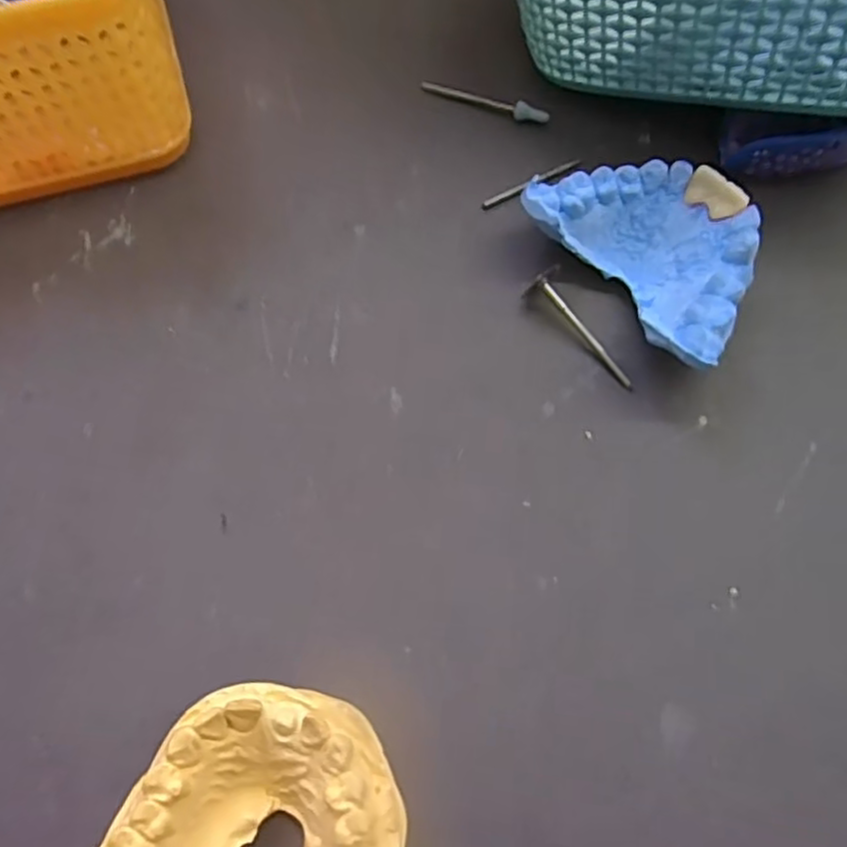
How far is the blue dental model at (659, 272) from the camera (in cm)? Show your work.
Opposite edges: (522, 193), (734, 331)
Real size ≈ 8.0 cm
Size in pixels = sqrt((734 - 522)^2 + (331 - 193)^2) = 253 px
Focal length ≈ 650 px
Distance from the camera = focal length * real size / size in pixels = 650 * 8.0 / 253 = 20.6 cm
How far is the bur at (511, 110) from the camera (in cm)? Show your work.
Opposite edges: (422, 82), (548, 122)
Real size ≈ 4.8 cm
Size in pixels = sqrt((548 - 422)^2 + (122 - 82)^2) = 132 px
Distance from the camera = focal length * real size / size in pixels = 650 * 4.8 / 132 = 23.6 cm
